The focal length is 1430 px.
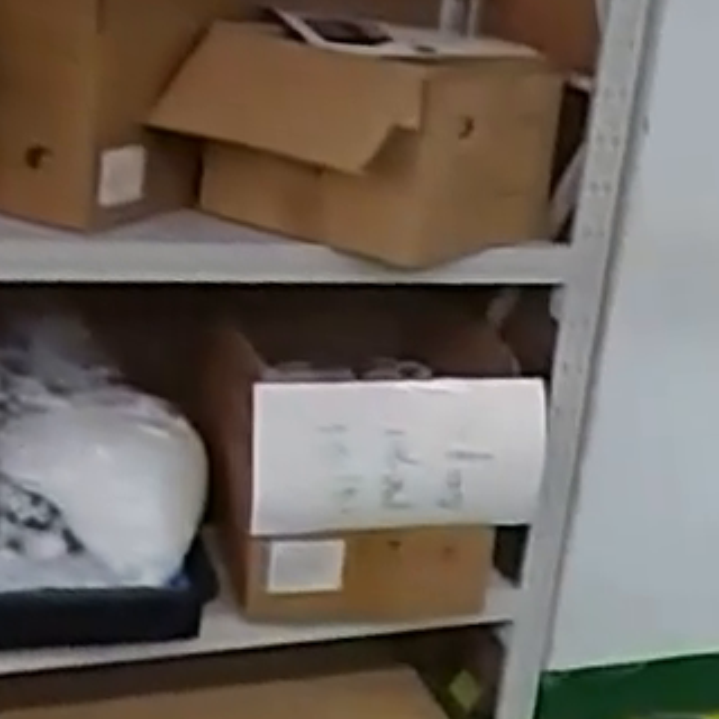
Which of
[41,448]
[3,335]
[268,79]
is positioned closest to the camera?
[268,79]

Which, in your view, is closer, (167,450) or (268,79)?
(268,79)

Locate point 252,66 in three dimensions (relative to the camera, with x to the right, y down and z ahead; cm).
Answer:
(-11.3, -31.1, 151.2)

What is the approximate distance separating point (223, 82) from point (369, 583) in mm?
635

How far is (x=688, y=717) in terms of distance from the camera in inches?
81.48

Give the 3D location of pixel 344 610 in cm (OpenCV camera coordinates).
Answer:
(-1.8, 30.8, 176.1)

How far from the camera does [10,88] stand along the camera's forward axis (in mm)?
1495

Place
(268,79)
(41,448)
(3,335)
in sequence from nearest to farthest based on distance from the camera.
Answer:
(268,79) → (41,448) → (3,335)

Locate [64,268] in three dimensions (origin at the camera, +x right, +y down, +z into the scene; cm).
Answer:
(-30.5, -9.4, 149.1)

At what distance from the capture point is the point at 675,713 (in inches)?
81.50

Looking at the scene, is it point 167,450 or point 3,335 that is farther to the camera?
point 3,335

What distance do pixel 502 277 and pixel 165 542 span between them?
506 millimetres

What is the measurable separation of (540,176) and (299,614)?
614 mm

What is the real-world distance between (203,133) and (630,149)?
509 millimetres

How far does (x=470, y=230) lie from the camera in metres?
1.68

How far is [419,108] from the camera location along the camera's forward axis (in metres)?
1.49

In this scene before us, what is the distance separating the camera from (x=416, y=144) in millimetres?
1494

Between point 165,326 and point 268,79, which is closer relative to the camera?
point 268,79

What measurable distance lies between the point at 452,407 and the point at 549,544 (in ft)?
0.78

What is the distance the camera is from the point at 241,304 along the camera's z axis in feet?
6.33

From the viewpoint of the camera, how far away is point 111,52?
4.851 feet

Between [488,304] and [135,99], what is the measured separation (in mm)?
532

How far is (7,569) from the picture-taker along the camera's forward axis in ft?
5.43
